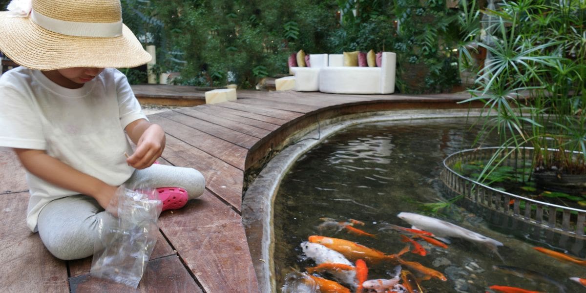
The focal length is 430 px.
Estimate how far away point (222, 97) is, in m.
5.496
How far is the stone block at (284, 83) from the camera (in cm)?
720.3
